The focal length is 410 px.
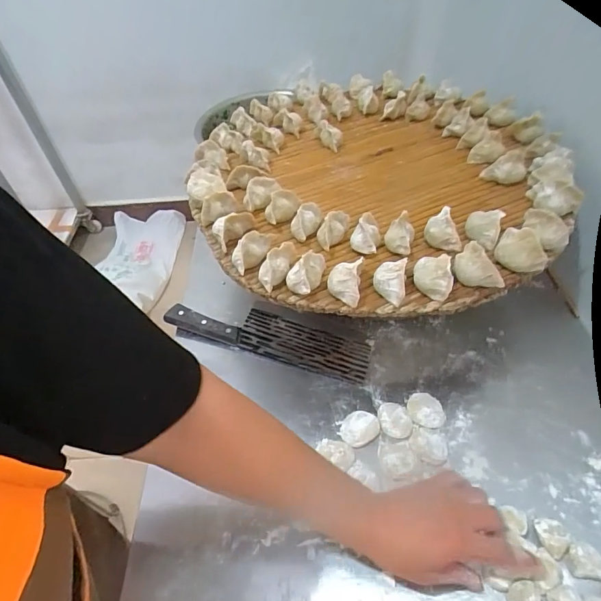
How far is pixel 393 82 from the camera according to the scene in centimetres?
73.6

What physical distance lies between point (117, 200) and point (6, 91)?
0.60 metres

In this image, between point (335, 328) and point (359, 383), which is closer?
point (359, 383)

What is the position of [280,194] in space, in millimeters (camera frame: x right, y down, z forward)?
(-25, -133, 518)

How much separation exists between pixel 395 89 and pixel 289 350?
49.3 centimetres

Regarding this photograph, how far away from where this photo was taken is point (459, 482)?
40.6 centimetres

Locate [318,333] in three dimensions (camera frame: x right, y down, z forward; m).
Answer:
(0.027, 0.048, 0.611)

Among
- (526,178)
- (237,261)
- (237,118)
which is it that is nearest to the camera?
(237,261)

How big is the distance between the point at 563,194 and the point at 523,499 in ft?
1.15

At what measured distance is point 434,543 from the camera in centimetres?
36.5

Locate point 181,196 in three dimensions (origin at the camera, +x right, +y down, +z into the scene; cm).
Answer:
(-55.1, -48.1, 191.8)

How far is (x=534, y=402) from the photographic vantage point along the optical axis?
1.715 ft

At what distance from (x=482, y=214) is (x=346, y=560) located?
0.40 m

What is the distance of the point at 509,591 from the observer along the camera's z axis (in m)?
0.39

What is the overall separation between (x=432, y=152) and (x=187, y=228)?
5.185ft

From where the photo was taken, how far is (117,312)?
0.28 metres

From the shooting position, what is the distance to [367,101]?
70.1cm

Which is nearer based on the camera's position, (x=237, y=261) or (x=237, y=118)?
(x=237, y=261)

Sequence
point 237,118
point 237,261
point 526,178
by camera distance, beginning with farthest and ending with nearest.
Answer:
1. point 237,118
2. point 526,178
3. point 237,261

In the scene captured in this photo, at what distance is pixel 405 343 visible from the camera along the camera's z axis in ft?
1.99

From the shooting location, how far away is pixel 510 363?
22.27 inches

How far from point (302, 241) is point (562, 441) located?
38.4 centimetres

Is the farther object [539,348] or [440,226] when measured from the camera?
[539,348]
